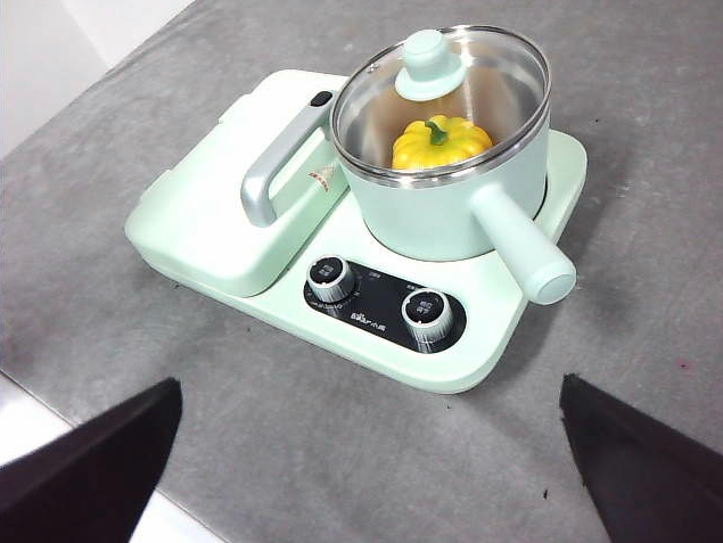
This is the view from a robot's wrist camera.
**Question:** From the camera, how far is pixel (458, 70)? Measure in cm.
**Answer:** About 33.2 cm.

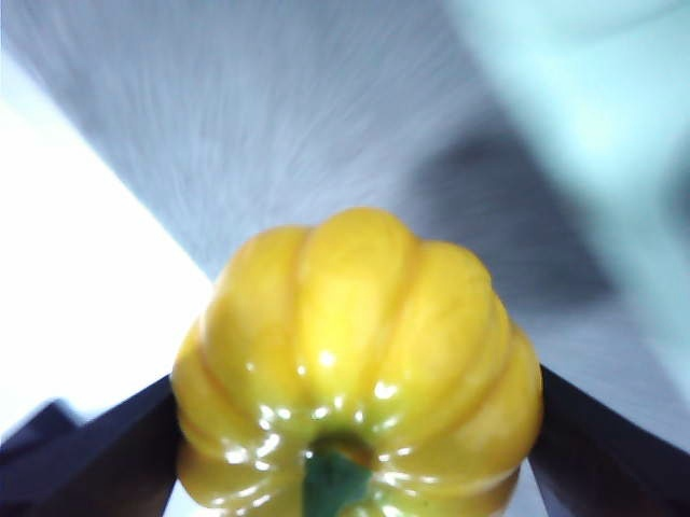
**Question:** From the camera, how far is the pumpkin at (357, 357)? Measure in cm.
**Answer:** About 7.7 cm.

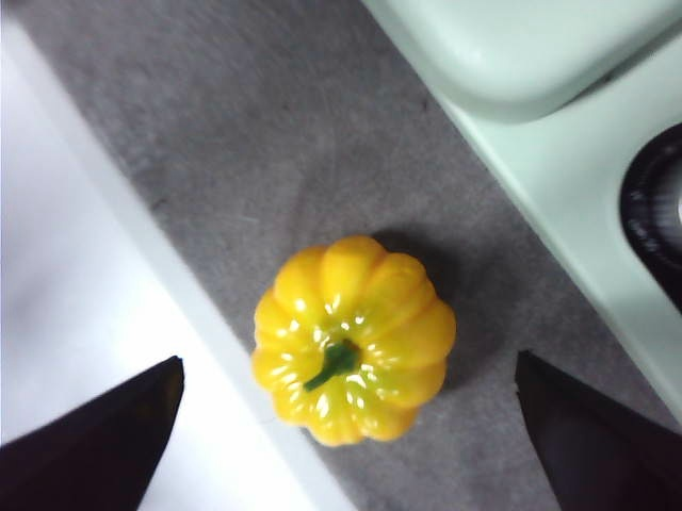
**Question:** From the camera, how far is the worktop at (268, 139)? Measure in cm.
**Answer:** About 23.4 cm.

